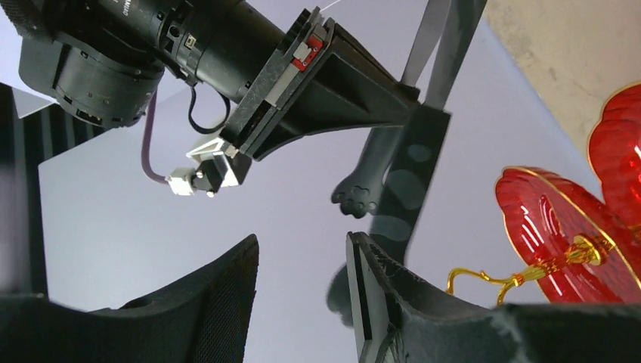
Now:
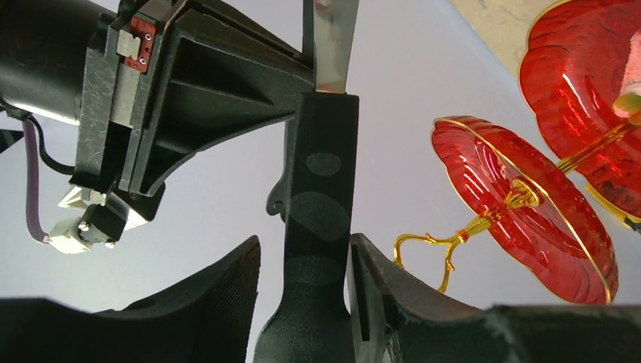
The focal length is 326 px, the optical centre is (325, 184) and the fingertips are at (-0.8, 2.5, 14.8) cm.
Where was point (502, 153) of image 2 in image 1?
[572, 203]
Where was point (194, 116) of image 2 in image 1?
[311, 108]
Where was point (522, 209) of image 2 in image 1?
[578, 267]
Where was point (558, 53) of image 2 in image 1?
[631, 128]
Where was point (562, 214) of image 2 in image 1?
[632, 269]
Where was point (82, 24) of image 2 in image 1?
[266, 34]
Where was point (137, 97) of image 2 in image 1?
[290, 86]
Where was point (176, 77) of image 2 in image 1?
[316, 79]
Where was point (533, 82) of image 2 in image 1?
[602, 152]
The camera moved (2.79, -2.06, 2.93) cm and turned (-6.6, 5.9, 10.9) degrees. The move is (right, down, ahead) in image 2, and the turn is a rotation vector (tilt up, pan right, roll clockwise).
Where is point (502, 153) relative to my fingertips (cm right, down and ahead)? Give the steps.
In image 1: (572, 203)
Lens distortion: small
With the camera's turn undone = (572, 203) rotated by (6.6, -5.9, -10.9) degrees = (520, 124)
Disparity in y = 124 − 153 = -29 px
Pixels from centre = 124 − 184 = -60 px
Depth = (focal length × move down − pixels from centre × move ahead) / disparity = (326 × (-2.06) − (-60) × 2.93) / (-29) = (-671.56 − (-175.8)) / (-29) = -495.76 / (-29) = 17.1 cm
Right of the camera = (x − centre x) × depth / focal length = (502 − 325) × 17.1 / 326 = 9.3 cm
Down from the camera = (y − centre y) × depth / focal length = (153 − 184) × 17.1 / 326 = -1.6 cm
From the fingertips = (right, down, depth) − fingertips = (9.3, -1.6, 17.1) − (-0.8, 2.5, 14.8) = (10.1, -4.1, 2.3) cm
Would the fingertips close on that exact spot? no
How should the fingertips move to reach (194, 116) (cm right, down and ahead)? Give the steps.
In image 1: (311, 108)
Lens distortion: small
With the camera's turn undone = (311, 108) rotated by (6.6, -5.9, -10.9) degrees = (258, 74)
Disparity in x = 258 − 194 = 64 px
Pixels from centre = 258 − 325 = -67 px
Depth = (focal length × move right − pixels from centre × move ahead) / disparity = (326 × 2.79 − (-67) × 2.93) / 64 = (909.54 − (-196.31)) / 64 = 1105.85 / 64 = 17.3 cm
Right of the camera = (x − centre x) × depth / focal length = (194 − 325) × 17.3 / 326 = -7.0 cm
Down from the camera = (y − centre y) × depth / focal length = (116 − 184) × 17.3 / 326 = -3.6 cm
From the fingertips = (right, down, depth) − fingertips = (-7.0, -3.6, 17.3) − (-0.8, 2.5, 14.8) = (-6.2, -6.1, 2.5) cm
Would the fingertips close on that exact spot? no
